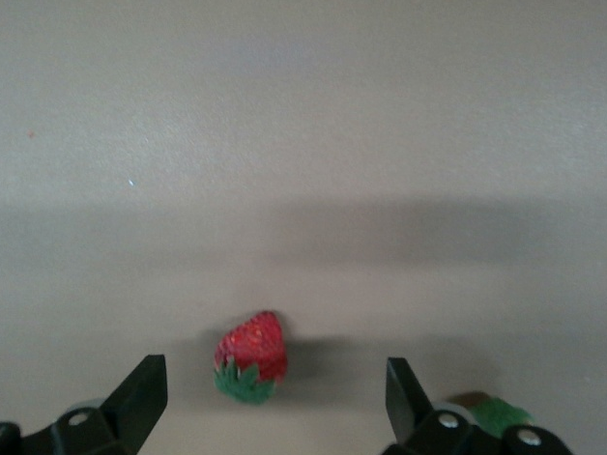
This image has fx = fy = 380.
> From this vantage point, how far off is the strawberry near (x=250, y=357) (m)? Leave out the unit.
0.156
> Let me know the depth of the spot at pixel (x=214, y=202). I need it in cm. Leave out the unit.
17.5
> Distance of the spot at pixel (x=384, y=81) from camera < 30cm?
Yep
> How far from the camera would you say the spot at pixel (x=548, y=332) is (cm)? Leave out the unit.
17.5
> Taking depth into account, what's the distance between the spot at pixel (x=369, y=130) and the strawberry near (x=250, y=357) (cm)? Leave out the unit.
11.2
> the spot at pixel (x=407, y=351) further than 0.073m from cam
Yep
